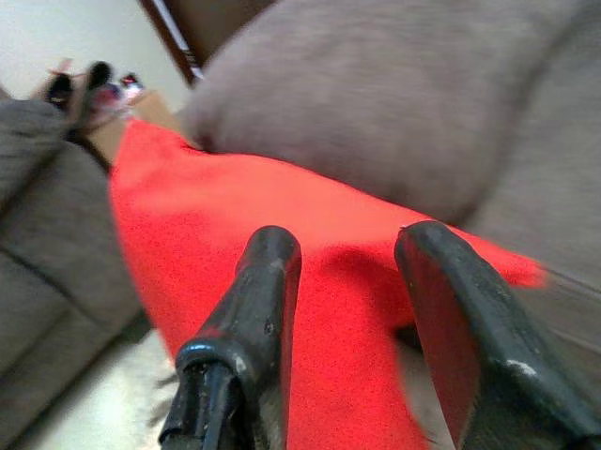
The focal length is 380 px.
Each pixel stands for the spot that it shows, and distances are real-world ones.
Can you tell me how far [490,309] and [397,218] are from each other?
0.415 feet

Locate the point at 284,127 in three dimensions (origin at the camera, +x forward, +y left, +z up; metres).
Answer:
(0.262, 0.011, 0.064)

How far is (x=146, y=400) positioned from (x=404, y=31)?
86.4 centimetres

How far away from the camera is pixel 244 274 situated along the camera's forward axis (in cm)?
7.4

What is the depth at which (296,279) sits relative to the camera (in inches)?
3.53

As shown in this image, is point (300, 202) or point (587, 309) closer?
point (300, 202)

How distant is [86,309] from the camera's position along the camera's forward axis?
0.82 m

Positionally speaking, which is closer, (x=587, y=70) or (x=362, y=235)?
(x=362, y=235)

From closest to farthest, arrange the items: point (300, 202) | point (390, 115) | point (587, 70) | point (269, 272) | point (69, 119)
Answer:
point (269, 272) → point (300, 202) → point (390, 115) → point (587, 70) → point (69, 119)

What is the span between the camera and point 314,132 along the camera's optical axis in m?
0.25

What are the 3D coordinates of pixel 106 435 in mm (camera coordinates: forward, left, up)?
(795, 409, -459)

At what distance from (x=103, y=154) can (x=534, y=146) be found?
0.95 metres

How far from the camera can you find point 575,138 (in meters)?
0.28

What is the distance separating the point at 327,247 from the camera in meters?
0.18

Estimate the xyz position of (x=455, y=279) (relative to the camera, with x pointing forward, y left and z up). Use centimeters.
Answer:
(7.1, -2.9, -1.1)

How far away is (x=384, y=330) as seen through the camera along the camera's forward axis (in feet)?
0.77

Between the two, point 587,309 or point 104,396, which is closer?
point 587,309

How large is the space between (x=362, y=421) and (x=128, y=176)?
0.28 metres

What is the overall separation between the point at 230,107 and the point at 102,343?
0.79m

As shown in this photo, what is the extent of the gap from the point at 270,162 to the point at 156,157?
0.14 meters

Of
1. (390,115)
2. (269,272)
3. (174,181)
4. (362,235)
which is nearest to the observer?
(269,272)

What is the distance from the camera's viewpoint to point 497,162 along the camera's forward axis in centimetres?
27.1

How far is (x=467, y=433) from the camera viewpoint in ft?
0.22
